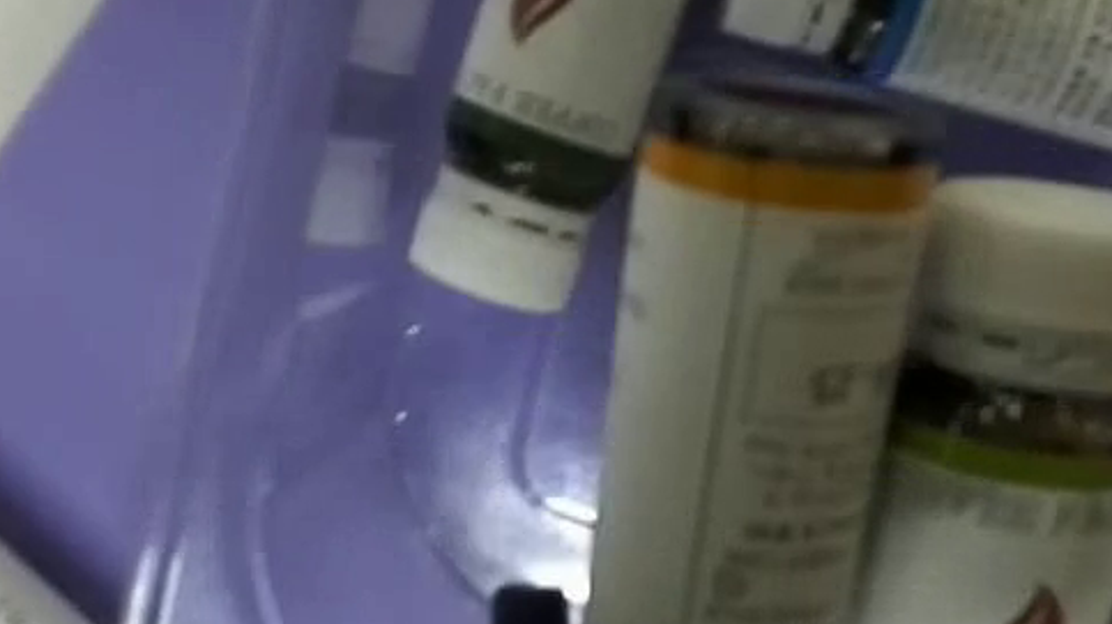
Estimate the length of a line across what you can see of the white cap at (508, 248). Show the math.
Actual span ≈ 2.1 cm
Endpoints: (419, 221), (579, 270)
Span in the image = √((579 − 419)² + (270 − 221)²) = 167 px
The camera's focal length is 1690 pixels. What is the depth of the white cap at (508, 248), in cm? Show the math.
Distance from the camera = focal length × actual span / span in the image = 1690 × 2.1 / 167 = 21.3 cm
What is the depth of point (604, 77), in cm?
20.2
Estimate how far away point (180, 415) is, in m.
0.243
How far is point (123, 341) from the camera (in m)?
0.240
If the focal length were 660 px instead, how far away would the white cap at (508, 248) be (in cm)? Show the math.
Distance from the camera = focal length × actual span / span in the image = 660 × 2.1 / 167 = 8.3 cm
